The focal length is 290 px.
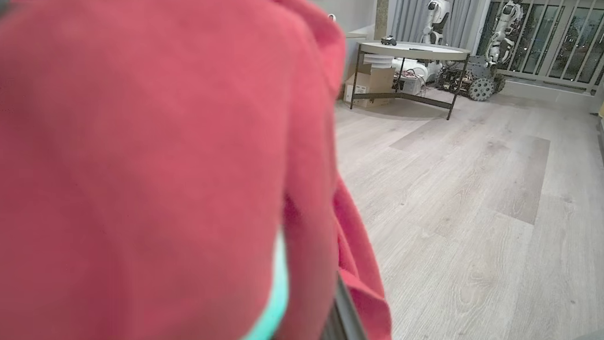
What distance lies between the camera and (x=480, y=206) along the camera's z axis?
1162 millimetres

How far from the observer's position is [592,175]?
1469 mm

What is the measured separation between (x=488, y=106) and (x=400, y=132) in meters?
1.279

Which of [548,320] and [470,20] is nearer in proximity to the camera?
[548,320]

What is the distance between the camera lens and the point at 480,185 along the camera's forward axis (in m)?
1.313

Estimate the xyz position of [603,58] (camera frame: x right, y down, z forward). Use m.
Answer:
(2.828, -1.046, 2.701)

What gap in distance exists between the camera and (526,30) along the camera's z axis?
306.2cm

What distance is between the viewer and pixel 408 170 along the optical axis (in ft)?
4.598

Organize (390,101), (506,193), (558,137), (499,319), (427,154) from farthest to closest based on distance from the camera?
1. (390,101)
2. (558,137)
3. (427,154)
4. (506,193)
5. (499,319)

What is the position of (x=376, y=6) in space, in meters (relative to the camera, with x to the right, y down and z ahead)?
(0.706, -1.552, 2.767)

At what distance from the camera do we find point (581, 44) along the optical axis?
2.793 m

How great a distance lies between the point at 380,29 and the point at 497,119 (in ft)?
4.226

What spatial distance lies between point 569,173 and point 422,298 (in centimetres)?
129.3

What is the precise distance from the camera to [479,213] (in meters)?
1.123

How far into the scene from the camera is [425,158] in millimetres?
1537

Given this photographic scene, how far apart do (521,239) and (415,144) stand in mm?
803

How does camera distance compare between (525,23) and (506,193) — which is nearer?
(506,193)

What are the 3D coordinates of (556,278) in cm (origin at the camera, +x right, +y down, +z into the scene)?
(74.2, 31.6, 84.3)

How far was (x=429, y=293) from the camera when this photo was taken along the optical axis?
0.772 metres

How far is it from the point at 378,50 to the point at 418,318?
182.5 centimetres

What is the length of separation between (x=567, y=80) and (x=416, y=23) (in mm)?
1597

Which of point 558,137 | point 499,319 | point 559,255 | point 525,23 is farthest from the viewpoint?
point 525,23

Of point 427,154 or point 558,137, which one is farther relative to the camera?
point 558,137
